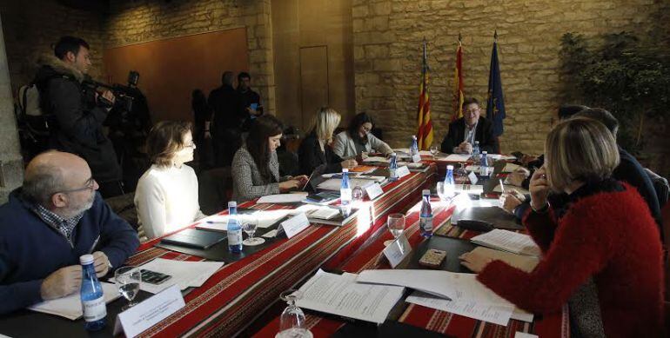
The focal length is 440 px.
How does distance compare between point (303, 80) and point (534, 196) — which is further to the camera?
point (303, 80)

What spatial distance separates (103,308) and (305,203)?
1485mm

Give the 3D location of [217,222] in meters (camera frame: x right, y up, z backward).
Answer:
(-0.62, -0.28, -2.29)

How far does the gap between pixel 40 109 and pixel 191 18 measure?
20.0 ft

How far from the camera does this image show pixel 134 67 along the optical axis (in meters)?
10.2

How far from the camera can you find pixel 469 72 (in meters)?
6.60

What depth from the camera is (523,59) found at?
6258 mm

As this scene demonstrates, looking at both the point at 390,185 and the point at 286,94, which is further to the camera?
the point at 286,94

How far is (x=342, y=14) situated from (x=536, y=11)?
298 centimetres

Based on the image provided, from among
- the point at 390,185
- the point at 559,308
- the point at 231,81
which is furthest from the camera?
the point at 231,81

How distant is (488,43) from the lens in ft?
21.1

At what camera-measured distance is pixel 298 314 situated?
1.21m

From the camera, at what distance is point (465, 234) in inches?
78.6

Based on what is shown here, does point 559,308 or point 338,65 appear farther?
point 338,65

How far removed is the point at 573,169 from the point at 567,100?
17.4ft

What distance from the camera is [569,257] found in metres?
1.29

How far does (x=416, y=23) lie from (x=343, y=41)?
128cm

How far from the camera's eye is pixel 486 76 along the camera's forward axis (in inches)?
257

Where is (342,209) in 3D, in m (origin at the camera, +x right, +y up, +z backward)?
(0.04, -0.22, -2.34)

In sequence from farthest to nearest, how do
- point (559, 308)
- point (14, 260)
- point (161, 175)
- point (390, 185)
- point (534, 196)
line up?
point (390, 185) > point (161, 175) > point (534, 196) > point (14, 260) > point (559, 308)

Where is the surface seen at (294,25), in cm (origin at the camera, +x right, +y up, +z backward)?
(-71, 254, -770)

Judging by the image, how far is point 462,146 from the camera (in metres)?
4.67

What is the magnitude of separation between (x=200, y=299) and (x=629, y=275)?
1.36 meters
